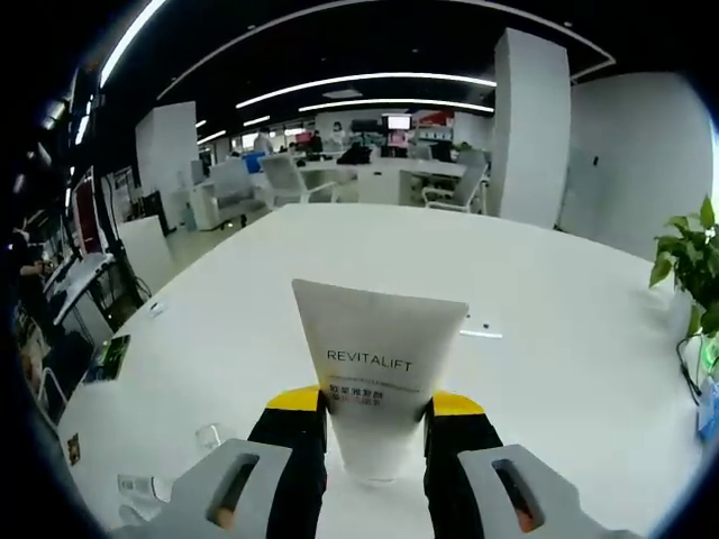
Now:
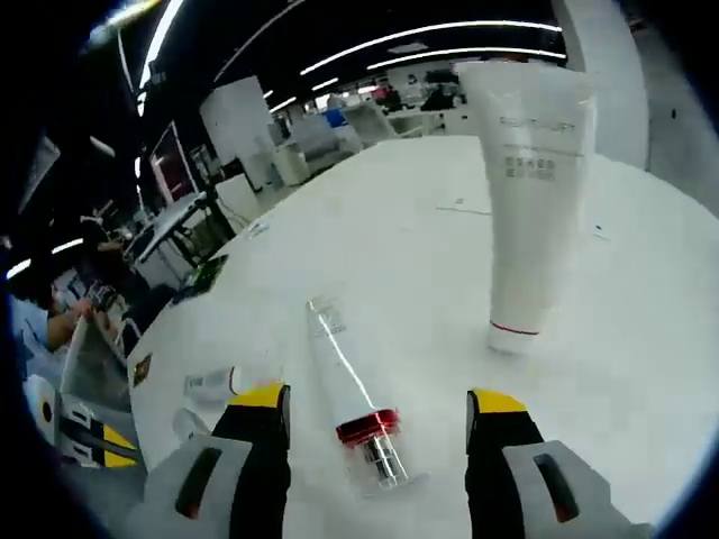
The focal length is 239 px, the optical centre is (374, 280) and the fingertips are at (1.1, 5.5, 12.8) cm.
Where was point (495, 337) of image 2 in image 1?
[360, 478]
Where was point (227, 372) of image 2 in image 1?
[149, 481]
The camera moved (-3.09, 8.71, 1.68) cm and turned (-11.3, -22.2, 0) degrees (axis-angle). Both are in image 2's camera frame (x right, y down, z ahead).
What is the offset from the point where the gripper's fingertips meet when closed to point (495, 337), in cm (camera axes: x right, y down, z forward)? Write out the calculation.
Match in image 1: (360, 478)
Lens distortion: too large to triangulate
Depth by eye ≈ 14.8 cm
Right of the camera ≈ 8.5 cm
Down from the camera ≈ 4.0 cm
Offset = (right, down, depth) - fingertips = (8.5, 4.0, 14.8) - (1.1, 5.5, 12.8) = (7.4, -1.5, 2.0) cm
Between the fingers? no
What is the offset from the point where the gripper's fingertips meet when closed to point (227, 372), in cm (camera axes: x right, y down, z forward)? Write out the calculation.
Match in image 1: (149, 481)
Lens distortion: too large to triangulate
Depth by eye ≈ 17.3 cm
Right of the camera ≈ -13.1 cm
Down from the camera ≈ 8.2 cm
Offset = (right, down, depth) - fingertips = (-13.1, 8.2, 17.3) - (1.1, 5.5, 12.8) = (-14.2, 2.7, 4.5) cm
Between the fingers? no
